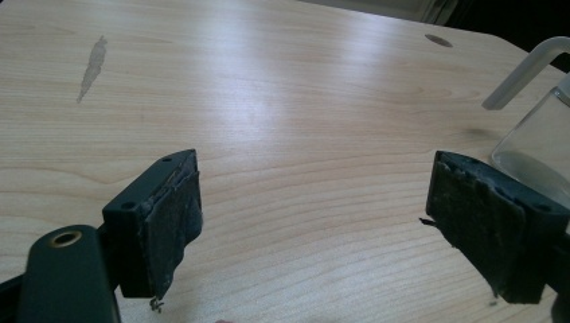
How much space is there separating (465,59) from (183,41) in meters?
0.41

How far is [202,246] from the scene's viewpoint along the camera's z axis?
128 mm

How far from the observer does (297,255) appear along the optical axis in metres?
0.14

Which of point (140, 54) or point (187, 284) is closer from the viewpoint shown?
point (187, 284)

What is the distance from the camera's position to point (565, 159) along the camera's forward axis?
0.19 meters

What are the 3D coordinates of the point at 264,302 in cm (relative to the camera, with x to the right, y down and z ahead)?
(-0.9, 5.7, 11.8)

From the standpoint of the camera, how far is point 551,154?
0.657 ft

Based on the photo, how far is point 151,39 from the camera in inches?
9.81

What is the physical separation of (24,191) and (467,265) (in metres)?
0.22

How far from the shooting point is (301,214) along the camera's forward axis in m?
0.15

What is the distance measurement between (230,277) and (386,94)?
0.23 meters

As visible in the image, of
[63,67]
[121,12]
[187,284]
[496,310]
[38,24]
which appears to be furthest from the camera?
[121,12]

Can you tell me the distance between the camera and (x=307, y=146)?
0.645ft

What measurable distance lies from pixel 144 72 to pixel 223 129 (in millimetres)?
83

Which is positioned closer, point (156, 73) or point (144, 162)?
point (144, 162)

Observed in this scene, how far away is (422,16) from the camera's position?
181.7 centimetres

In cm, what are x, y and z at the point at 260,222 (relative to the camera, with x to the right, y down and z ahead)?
(-1.2, 3.0, 14.4)
